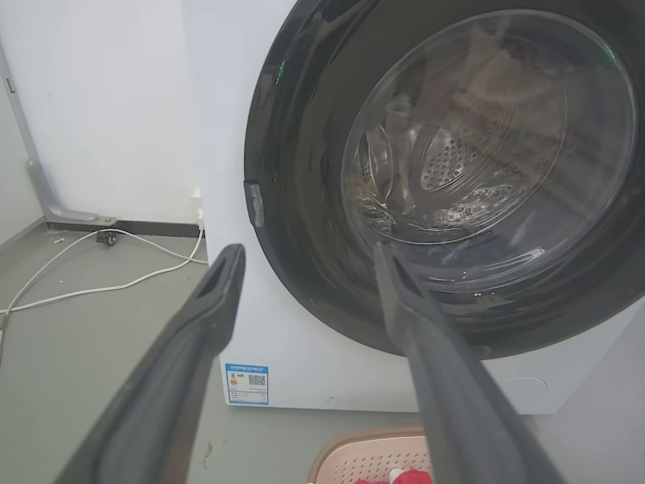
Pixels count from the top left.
How far does the camera sit from pixel x=532, y=203? (in inches) Just the number. -> 16.8
How far does the camera sit from pixel x=261, y=152? (in inches) Just the number. -> 12.6
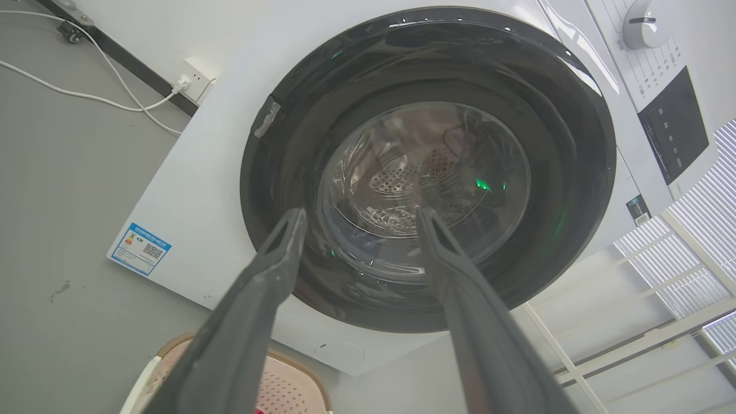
How far does the camera sit from pixel x=160, y=203? (in inches) Just the number. -> 16.8
How far does the camera sit from pixel x=95, y=183? (in inches) Just the number. -> 23.3
